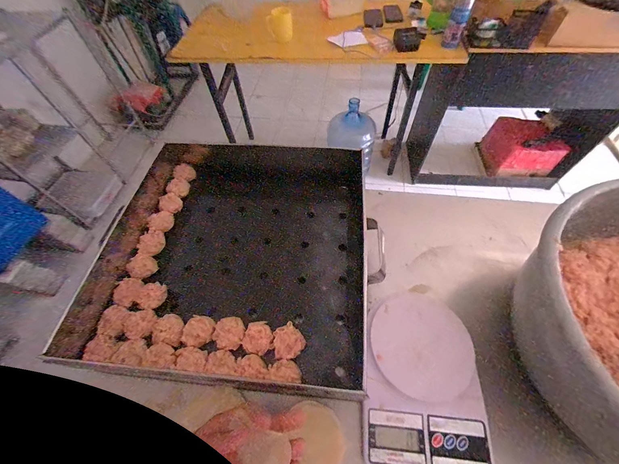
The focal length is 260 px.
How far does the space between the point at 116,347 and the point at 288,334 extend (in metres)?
0.24

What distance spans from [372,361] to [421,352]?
0.07 m

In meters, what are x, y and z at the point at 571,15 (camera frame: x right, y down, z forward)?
(0.904, -0.750, 0.896)

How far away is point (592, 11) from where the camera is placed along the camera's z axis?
88.0 cm

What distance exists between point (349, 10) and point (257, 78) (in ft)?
2.31

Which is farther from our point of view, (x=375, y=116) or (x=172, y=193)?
(x=375, y=116)

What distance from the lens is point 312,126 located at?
83.70 inches

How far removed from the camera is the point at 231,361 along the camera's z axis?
354mm

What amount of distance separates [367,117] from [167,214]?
1.25 metres

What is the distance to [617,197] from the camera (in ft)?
1.13

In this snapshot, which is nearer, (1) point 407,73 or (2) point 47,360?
(2) point 47,360

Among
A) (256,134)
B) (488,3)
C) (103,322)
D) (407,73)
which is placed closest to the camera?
(103,322)

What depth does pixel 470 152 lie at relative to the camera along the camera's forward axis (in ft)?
5.81

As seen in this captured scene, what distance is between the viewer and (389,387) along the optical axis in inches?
13.48

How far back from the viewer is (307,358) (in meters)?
0.38

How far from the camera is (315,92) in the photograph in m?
1.96

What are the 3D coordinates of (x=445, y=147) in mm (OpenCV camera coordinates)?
(955, -595, 1821)

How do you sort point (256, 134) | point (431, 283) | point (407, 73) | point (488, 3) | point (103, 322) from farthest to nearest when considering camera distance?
point (256, 134) > point (407, 73) > point (488, 3) > point (431, 283) > point (103, 322)

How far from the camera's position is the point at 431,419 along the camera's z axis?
0.33 m

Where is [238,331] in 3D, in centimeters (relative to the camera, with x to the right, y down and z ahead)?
(-10.3, 14.3, 37.5)

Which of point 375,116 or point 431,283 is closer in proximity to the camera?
point 431,283

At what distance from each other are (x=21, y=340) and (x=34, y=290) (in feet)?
0.18

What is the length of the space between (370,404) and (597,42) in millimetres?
1456
